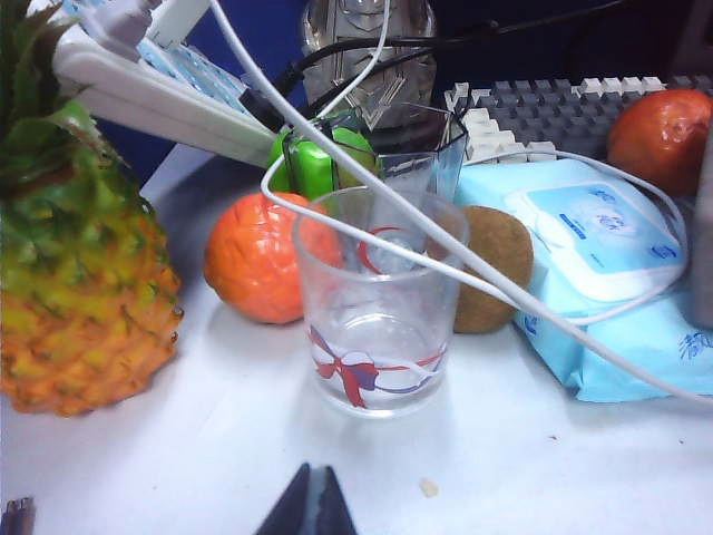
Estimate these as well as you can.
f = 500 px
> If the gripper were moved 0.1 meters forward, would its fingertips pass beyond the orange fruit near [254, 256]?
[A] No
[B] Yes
A
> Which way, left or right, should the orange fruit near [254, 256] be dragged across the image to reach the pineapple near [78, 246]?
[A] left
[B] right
A
